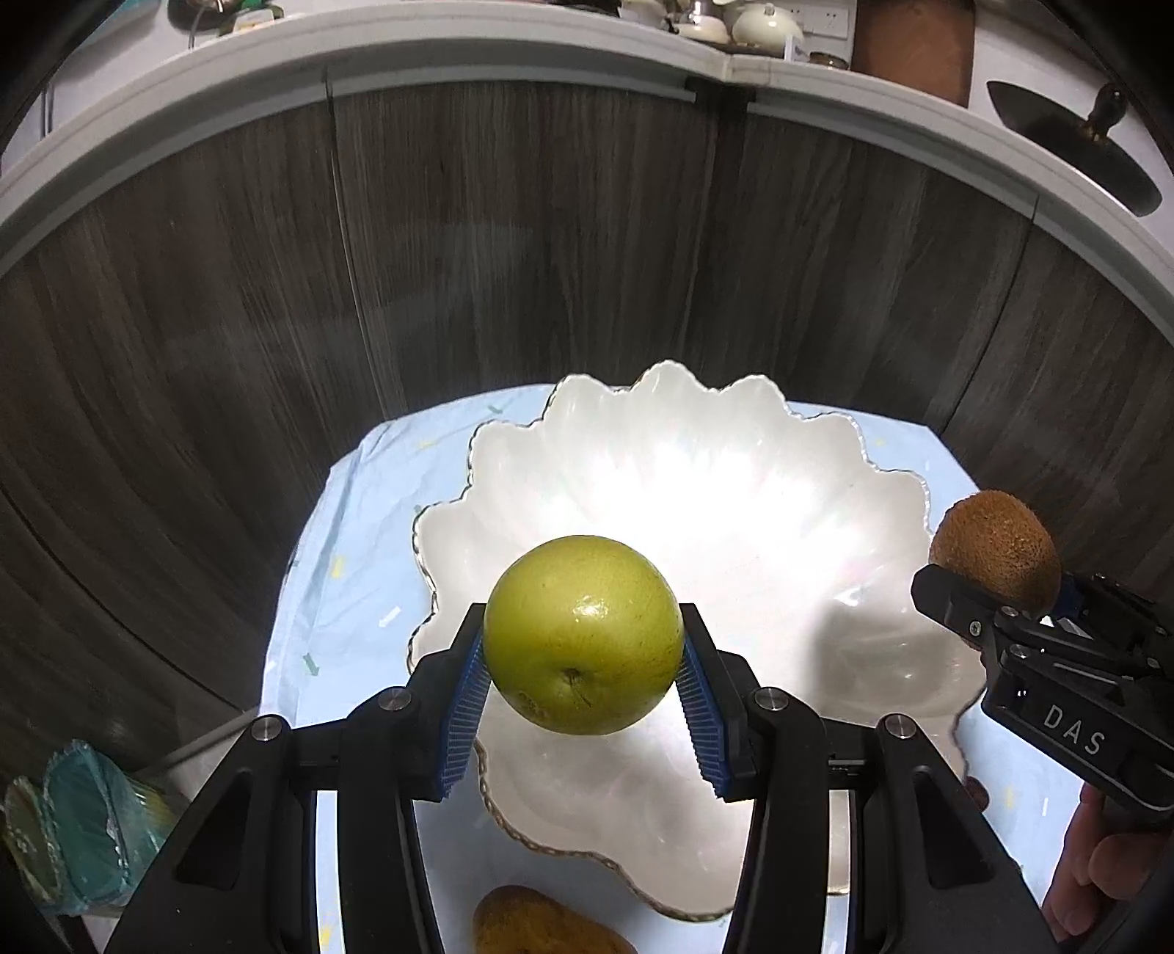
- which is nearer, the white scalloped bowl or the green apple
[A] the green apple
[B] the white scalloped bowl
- A
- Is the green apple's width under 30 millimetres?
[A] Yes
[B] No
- B
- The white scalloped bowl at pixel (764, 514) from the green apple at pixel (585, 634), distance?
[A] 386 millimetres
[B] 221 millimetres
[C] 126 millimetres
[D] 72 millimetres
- B
